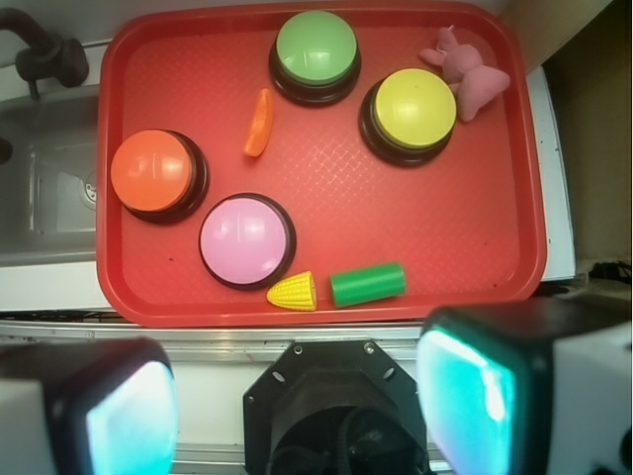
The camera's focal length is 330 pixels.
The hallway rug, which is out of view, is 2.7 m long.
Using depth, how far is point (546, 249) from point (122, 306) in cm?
About 40.9 cm, straight-line.

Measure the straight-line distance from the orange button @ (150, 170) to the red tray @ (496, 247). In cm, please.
That's roughly 33.1 cm.

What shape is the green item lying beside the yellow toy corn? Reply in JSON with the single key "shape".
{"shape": "cylinder"}

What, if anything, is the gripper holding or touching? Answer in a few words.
Nothing at all

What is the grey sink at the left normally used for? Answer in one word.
Washing

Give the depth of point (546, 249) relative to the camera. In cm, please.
The depth is 30.4 cm.

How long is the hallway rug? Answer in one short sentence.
The hallway rug is 2.7 m long.

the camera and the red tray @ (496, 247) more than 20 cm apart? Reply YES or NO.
YES

